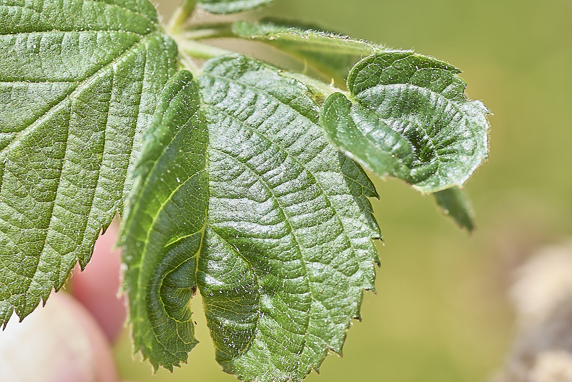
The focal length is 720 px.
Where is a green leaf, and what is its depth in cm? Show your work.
Location: (166, 224)
Endpoints: (155, 366), (182, 71)
Size in the image = √((182 - 155)² + (366 - 71)²) = 296 px
Physical size ≈ 4.2 cm
Distance = focal length · physical size / size in the image = 720 · 4.2 / 296 = 10.2 cm
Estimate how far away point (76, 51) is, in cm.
10.8
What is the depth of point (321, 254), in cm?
10.6
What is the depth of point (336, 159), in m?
0.11
